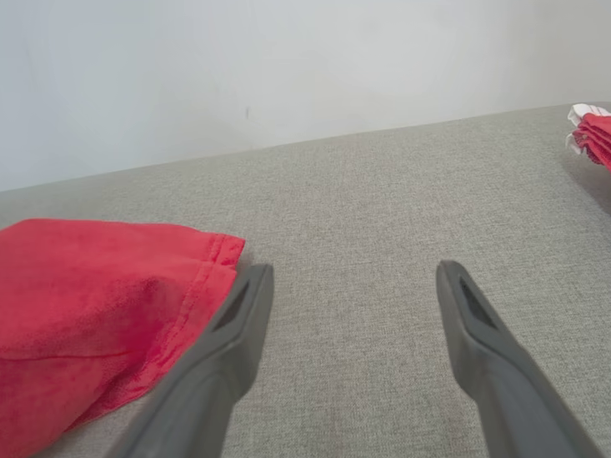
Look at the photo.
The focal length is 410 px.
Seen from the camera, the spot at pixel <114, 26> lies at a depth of 23.0 inches.
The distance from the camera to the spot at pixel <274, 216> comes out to 12.2 inches.
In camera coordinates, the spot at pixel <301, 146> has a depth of 17.7 inches.
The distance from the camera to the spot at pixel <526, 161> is 12.3 inches.
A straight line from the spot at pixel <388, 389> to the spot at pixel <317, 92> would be 19.6 inches long.
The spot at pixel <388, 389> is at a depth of 7.0 inches.
